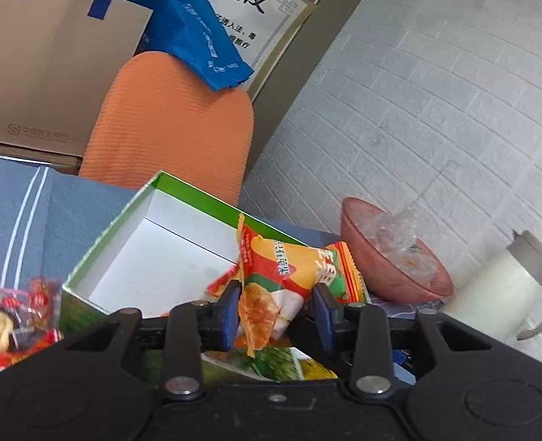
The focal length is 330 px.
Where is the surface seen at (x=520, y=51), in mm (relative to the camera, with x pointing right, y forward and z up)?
(543, 476, 368)

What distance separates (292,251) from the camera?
0.509 feet

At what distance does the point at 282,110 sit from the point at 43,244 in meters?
0.945

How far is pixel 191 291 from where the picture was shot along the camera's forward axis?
0.316 meters

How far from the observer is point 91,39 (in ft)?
1.671

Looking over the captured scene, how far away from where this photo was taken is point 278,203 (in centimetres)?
102.3

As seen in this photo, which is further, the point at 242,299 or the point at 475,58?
the point at 475,58

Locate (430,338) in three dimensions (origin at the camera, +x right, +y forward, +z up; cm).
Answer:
(4.2, 7.4, -3.1)

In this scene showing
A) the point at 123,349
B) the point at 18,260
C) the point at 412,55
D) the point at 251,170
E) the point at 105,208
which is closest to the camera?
the point at 123,349

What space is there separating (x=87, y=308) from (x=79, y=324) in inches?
0.82

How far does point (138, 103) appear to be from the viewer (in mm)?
551

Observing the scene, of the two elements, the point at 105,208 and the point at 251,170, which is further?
the point at 251,170

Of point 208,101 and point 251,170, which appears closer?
point 208,101

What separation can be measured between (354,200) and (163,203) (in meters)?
0.360

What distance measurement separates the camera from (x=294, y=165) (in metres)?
0.996

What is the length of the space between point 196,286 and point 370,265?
0.259 m

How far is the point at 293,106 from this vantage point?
1046mm

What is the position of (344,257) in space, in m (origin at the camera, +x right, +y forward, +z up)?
(0.038, 0.166, -0.020)

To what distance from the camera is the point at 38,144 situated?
0.560m

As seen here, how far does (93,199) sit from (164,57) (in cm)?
36.2

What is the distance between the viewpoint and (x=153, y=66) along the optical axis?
0.543 meters

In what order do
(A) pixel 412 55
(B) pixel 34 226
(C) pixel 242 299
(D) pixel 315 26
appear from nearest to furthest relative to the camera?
(C) pixel 242 299 → (B) pixel 34 226 → (A) pixel 412 55 → (D) pixel 315 26

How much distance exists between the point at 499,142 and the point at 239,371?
25.03 inches
